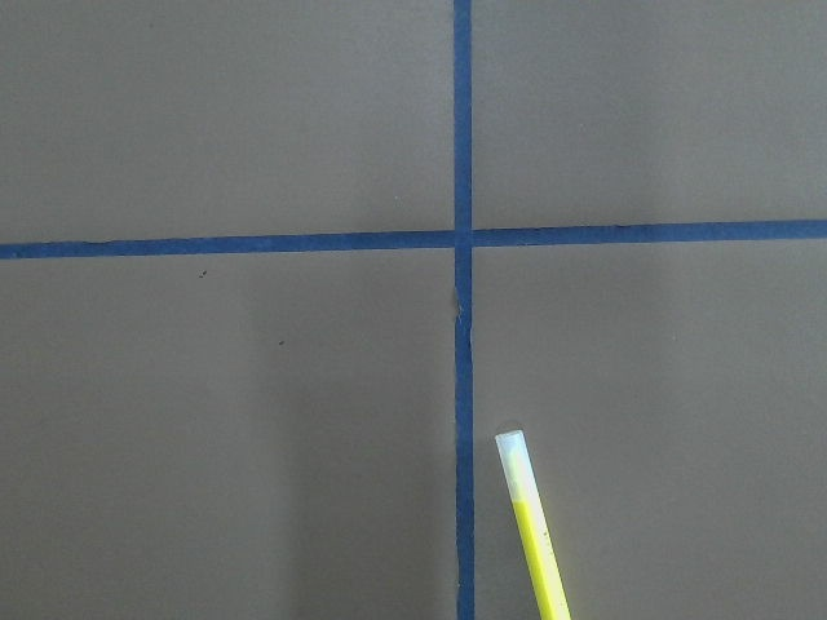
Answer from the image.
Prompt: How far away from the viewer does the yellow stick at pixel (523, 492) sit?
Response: 13.2 in

